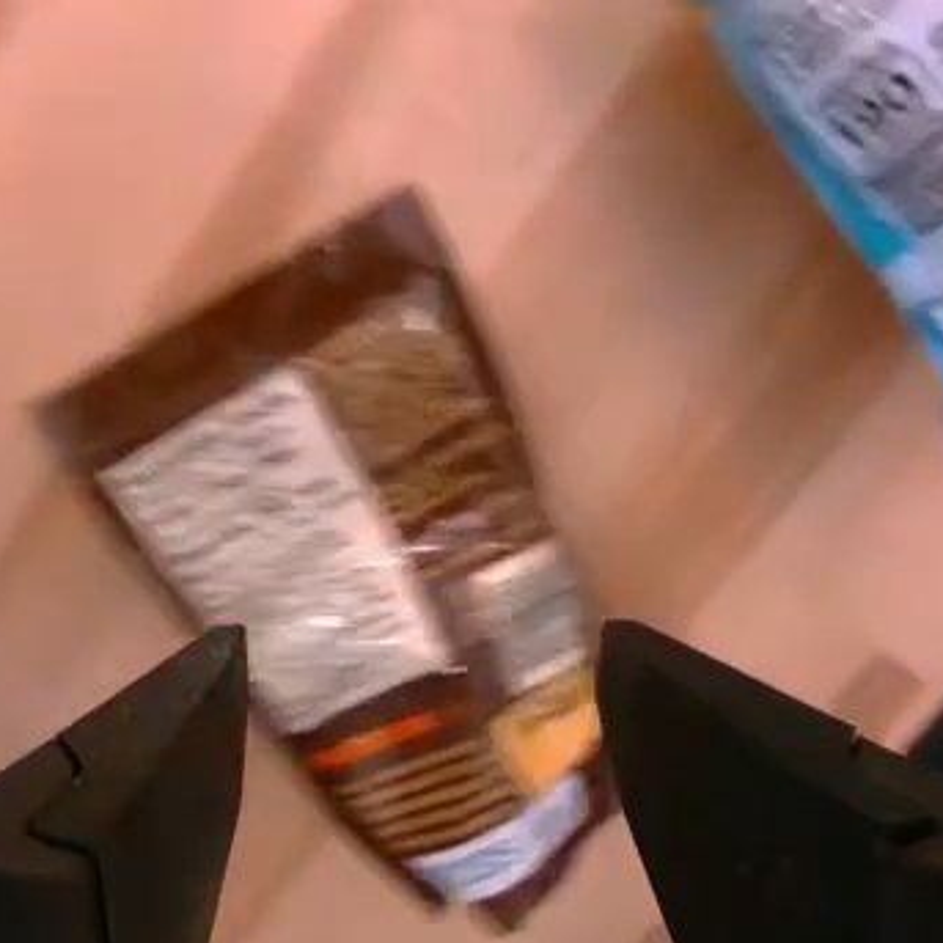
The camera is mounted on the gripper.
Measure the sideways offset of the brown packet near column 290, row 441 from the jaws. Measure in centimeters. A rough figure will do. 2 cm to the left, approximately.
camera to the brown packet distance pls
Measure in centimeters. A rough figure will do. About 16 cm.
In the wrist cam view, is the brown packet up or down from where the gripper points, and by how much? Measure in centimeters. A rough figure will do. Estimate: 1 cm up.
